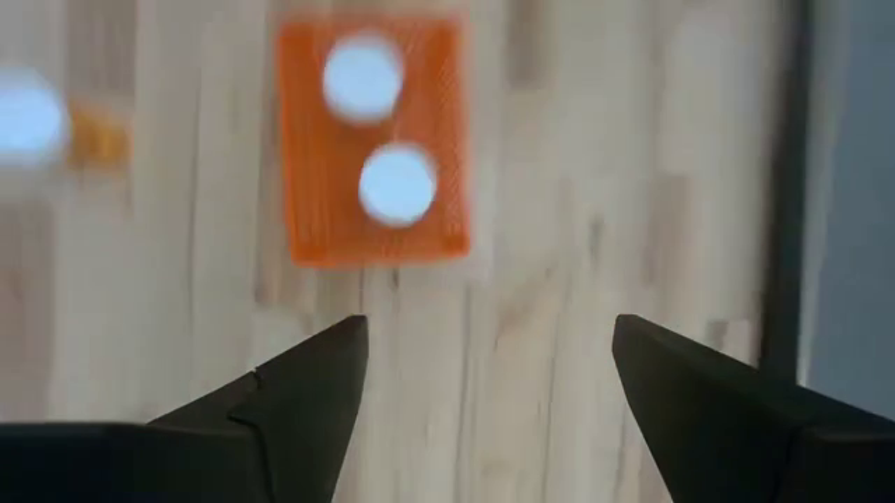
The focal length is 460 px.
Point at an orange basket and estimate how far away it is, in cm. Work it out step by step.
Location: (327, 147)
Edge pixels: (281, 143), (464, 135)
Apparent size = √((464 − 281)² + (143 − 135)²) = 183 px
Real size ≈ 11.2 cm
Depth = focal length × real size / apparent size = 460 × 11.2 / 183 = 28.2 cm
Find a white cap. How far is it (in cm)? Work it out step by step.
Location: (399, 182)
Edge pixels: (397, 143), (397, 227)
Apparent size = 227 − 143 = 84 px
Real size ≈ 4.9 cm
Depth = focal length × real size / apparent size = 460 × 4.9 / 84 = 26.8 cm
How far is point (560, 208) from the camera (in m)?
0.347
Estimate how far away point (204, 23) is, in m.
0.316
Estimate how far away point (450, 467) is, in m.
0.348
